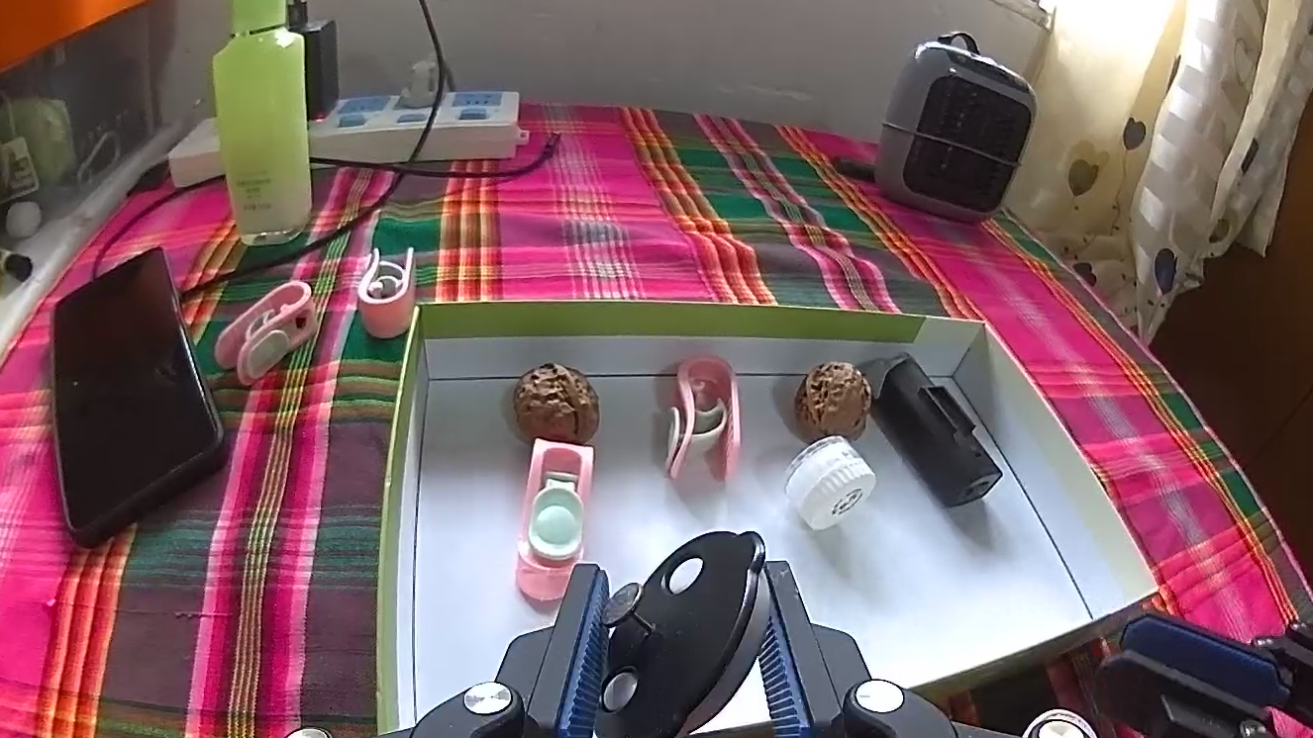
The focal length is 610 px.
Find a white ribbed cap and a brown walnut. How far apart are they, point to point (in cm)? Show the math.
White ribbed cap: pixel (828, 484), depth ≈ 18.3 cm
Brown walnut: pixel (555, 404), depth ≈ 18.6 cm
Difference across the image ≈ 8.8 cm
Depth difference = 18.6 − 18.3 = 0.3 cm
Straight-line distance = √(difference across the image² + depth difference²) = √(8.8² + 0.3²) = 8.8 cm
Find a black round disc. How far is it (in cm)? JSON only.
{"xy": [681, 643], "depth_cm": 10.1}
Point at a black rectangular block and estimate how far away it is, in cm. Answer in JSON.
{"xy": [937, 433], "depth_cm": 21.8}
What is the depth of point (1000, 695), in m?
0.167
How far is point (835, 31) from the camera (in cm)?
51.3
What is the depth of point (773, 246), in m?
0.329
